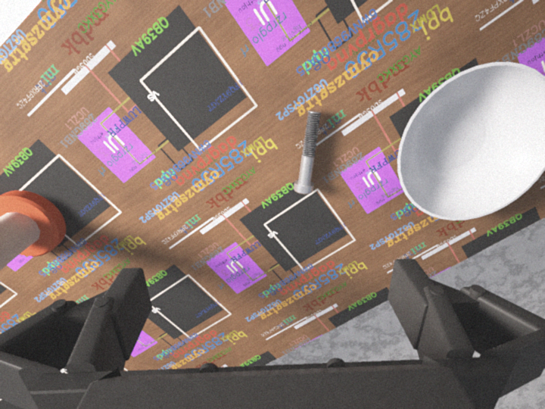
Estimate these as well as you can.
<question>How far does the bolt @ <308, 154> sit from point <123, 121>? Round it.</question>
<answer>22 centimeters</answer>
<question>distance from point <235, 177> to the bowl @ <475, 142>? Round it.</question>
<answer>30 centimeters</answer>
<question>So how far away from us is the bolt @ <308, 154> in this picture? Round it.</question>
<answer>36 centimeters</answer>
<question>Tell me the distance between the camera and the bowl @ <475, 142>. Round it.</question>
<answer>37 centimeters</answer>
<question>the depth at point <406, 238>? Round it.</question>
<answer>44 centimeters</answer>
<question>Could you estimate how far point <124, 45> is from the camera? Round it.</question>
<answer>32 centimeters</answer>
<question>Depth to point <387, 93>, please. Round it.</question>
<answer>35 centimeters</answer>
<question>Guess how far point <83, 148> is from the lens. Round it.</question>
<answer>37 centimeters</answer>
